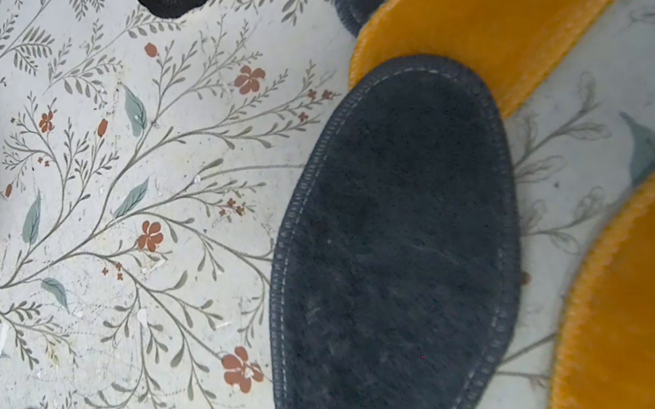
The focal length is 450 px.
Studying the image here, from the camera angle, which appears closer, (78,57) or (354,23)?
(354,23)

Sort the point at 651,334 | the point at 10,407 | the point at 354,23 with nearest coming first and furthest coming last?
the point at 651,334
the point at 354,23
the point at 10,407

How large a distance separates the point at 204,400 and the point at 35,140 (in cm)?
18.0

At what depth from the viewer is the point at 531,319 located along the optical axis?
188 millimetres

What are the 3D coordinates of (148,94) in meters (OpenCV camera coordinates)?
(-0.096, -0.056, 0.231)

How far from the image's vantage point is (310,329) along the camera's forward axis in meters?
0.193

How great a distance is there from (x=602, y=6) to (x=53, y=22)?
0.894 feet

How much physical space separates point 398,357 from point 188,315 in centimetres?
9.5

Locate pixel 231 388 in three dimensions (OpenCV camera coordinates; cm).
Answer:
(-4.5, 7.8, 20.9)

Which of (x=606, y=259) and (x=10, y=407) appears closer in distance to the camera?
(x=606, y=259)

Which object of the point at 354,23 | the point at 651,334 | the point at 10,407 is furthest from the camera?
the point at 10,407

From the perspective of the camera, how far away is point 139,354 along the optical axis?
0.722ft

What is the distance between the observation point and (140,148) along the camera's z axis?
0.230m

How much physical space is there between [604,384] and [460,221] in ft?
0.192

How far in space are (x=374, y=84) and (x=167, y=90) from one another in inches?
4.25

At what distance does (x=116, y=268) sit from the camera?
22.7cm

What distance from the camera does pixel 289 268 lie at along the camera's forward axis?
0.195 metres

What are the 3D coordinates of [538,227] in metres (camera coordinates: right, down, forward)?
(0.068, 0.006, 0.189)

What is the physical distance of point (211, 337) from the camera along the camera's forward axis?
8.37 inches

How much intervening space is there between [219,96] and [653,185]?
0.528ft

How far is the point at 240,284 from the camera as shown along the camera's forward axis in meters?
0.212

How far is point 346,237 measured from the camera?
7.58 inches
